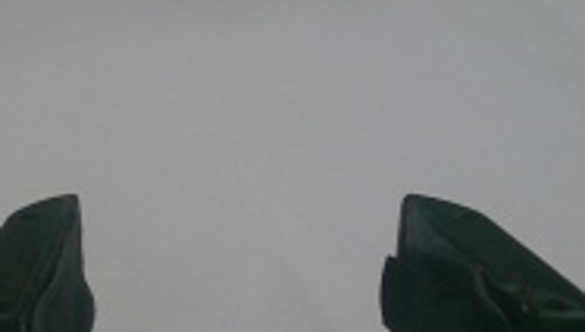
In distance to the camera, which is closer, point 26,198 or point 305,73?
point 26,198

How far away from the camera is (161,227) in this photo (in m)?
0.212

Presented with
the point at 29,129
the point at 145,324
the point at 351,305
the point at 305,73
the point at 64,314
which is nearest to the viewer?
the point at 64,314

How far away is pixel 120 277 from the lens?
0.195 m

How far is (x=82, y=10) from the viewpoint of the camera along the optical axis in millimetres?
285

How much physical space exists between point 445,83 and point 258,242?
0.411ft

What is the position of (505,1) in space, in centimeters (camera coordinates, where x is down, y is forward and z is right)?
(-8.0, 35.8, 10.2)

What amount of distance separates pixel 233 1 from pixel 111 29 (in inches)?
2.40

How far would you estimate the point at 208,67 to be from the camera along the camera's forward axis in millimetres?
275

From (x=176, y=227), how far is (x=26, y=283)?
14.2cm

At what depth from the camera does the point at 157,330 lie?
18.6 cm

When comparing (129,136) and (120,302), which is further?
(129,136)

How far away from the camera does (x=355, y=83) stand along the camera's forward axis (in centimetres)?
28.7

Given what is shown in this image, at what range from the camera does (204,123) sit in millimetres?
251

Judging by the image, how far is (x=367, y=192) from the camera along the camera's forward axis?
24.3 cm

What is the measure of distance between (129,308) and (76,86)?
101 mm

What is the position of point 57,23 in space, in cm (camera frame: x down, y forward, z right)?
(-6.0, 27.6, -9.8)

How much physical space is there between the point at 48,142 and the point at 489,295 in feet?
0.604

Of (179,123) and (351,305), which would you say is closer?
(351,305)

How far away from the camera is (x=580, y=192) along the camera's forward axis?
0.266 m

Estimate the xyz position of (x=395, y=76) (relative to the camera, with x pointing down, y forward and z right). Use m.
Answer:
(-0.037, 0.295, 0.041)

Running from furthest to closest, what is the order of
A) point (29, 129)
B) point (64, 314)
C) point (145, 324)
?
point (29, 129)
point (145, 324)
point (64, 314)
